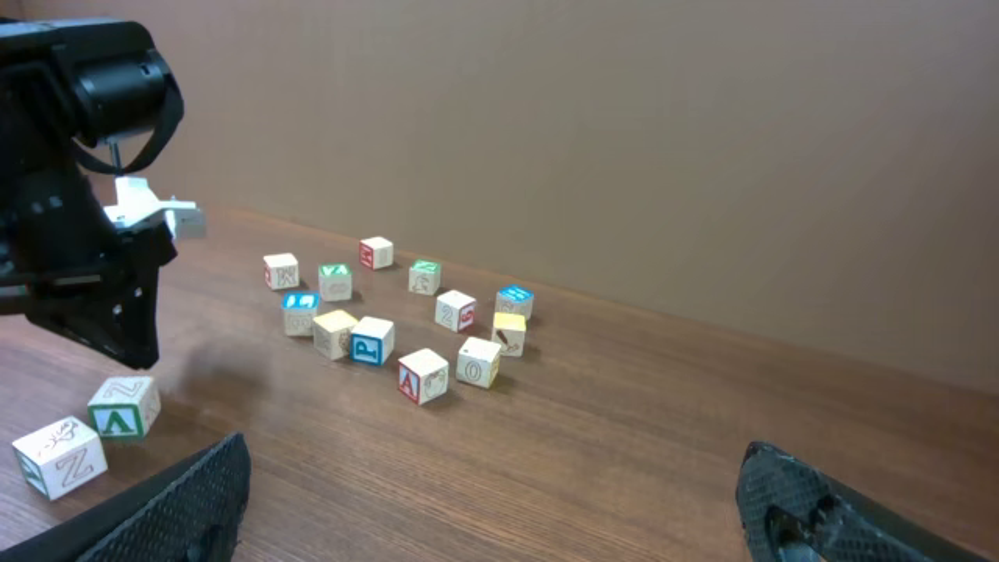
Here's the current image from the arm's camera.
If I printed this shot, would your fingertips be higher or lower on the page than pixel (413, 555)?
The fingertips are higher in the shot.
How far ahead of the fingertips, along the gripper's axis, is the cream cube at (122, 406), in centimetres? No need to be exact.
About 19 cm along the axis.
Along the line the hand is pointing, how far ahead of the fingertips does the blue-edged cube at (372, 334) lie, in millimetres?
303 mm in the pointing direction.
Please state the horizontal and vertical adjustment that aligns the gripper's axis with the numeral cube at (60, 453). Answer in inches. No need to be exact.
To center the numeral cube at (60, 453) on the tool axis, the gripper moves 10 in to the left and 5 in down.
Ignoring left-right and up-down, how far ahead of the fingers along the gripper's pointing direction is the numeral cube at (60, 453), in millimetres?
Estimated 144 mm.
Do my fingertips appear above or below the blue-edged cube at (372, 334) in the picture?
In the picture, the fingertips are below the blue-edged cube at (372, 334).
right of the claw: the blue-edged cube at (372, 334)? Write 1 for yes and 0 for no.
0
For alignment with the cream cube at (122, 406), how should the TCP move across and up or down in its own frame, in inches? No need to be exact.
The sideways and vertical offset from the gripper's axis to the cream cube at (122, 406) is 10 in to the left and 5 in down.
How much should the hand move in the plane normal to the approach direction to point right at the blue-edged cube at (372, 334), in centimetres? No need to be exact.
The gripper should go 11 cm to the left and 15 cm down.
